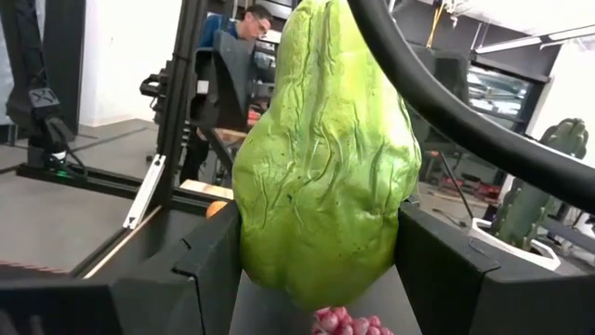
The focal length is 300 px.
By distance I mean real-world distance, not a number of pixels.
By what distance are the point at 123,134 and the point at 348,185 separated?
434.5 centimetres

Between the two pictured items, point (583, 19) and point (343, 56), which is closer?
point (343, 56)

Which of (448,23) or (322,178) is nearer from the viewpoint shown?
(322,178)

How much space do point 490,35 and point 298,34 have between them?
522.4 cm

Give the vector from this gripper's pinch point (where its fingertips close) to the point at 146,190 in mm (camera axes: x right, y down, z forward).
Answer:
(-289, 28, 451)

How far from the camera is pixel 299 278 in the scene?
0.093 metres

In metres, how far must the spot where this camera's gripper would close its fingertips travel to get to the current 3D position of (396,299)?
0.473

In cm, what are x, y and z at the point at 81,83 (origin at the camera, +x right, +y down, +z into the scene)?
(-236.6, -90.5, 329.6)

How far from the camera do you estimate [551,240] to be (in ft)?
10.356

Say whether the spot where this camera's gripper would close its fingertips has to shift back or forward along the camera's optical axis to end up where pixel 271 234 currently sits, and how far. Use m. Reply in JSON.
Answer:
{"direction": "back", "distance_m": 0.018}

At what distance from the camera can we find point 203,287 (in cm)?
6.4

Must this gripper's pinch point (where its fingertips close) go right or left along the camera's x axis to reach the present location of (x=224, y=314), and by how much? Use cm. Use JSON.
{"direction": "left", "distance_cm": 2.9}

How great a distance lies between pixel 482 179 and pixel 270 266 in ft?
19.216

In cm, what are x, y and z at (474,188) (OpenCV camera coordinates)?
(297.7, 38.5, 497.2)

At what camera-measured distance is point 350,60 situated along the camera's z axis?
0.094m

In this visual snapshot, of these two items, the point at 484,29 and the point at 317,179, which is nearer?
the point at 317,179

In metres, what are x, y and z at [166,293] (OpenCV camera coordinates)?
(-0.022, 0.022, 0.051)

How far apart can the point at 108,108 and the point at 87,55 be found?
623 mm

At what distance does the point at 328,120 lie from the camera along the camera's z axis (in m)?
0.091

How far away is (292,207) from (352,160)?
0.023 meters

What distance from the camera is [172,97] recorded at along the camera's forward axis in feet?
1.864

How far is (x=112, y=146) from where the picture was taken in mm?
3343

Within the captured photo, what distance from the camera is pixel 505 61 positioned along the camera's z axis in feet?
14.257

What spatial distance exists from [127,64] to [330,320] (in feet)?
13.619

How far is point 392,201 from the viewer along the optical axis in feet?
0.299

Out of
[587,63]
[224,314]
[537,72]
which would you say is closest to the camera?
[224,314]

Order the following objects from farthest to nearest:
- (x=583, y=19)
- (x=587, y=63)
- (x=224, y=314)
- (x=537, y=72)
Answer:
1. (x=537, y=72)
2. (x=587, y=63)
3. (x=583, y=19)
4. (x=224, y=314)
